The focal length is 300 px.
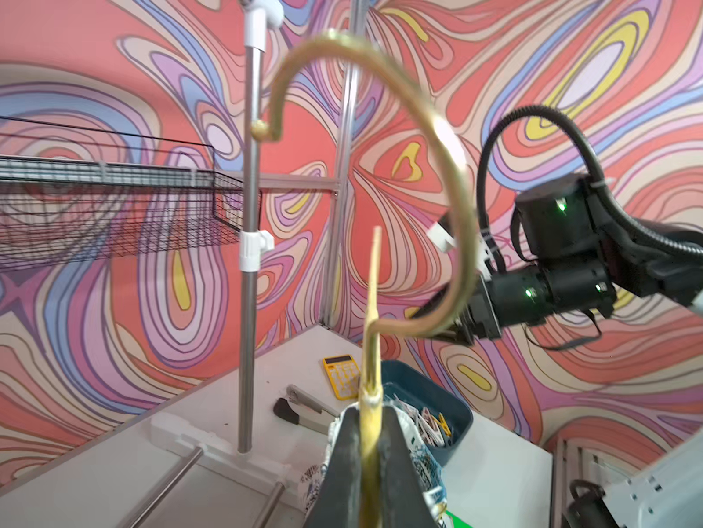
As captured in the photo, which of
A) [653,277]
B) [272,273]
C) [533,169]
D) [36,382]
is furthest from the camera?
[272,273]

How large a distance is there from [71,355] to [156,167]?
1.095ft

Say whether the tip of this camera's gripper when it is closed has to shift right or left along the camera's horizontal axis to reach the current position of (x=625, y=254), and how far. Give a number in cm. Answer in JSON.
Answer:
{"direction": "right", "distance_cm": 25.9}

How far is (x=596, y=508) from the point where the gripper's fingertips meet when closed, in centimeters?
50.1

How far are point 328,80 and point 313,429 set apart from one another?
0.817 m

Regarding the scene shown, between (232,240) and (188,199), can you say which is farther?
(232,240)

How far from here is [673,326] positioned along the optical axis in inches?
20.66

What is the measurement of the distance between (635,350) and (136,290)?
98.5 centimetres

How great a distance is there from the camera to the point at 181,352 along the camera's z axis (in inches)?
26.99

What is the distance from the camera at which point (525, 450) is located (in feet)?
2.101

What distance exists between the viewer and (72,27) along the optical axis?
431 millimetres

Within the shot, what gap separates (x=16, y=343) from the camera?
47.1 centimetres

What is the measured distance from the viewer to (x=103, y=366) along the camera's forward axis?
571 mm

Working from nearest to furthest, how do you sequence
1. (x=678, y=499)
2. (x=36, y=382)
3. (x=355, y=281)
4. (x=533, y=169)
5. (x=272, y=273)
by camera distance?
(x=678, y=499) → (x=36, y=382) → (x=533, y=169) → (x=272, y=273) → (x=355, y=281)

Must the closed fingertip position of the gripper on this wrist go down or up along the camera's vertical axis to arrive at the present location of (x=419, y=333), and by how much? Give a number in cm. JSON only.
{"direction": "up", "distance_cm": 3.1}

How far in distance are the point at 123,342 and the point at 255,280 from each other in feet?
1.209

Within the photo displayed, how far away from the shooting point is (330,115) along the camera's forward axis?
0.846 meters

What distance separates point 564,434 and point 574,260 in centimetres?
59.5

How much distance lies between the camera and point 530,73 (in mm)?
588

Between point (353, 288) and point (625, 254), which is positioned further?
point (353, 288)

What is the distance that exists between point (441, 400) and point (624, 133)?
0.630 metres

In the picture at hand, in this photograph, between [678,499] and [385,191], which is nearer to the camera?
[678,499]

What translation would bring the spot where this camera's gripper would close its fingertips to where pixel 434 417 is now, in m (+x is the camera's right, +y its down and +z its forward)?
(0.190, 0.285, 0.586)

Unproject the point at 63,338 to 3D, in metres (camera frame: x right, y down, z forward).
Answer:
(-0.478, 0.115, 0.514)

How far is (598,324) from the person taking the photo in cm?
59.3

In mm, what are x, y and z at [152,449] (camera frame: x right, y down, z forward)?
(-362, 315, 558)

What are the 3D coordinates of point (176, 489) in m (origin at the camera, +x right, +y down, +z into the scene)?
(-0.283, 0.344, 0.498)
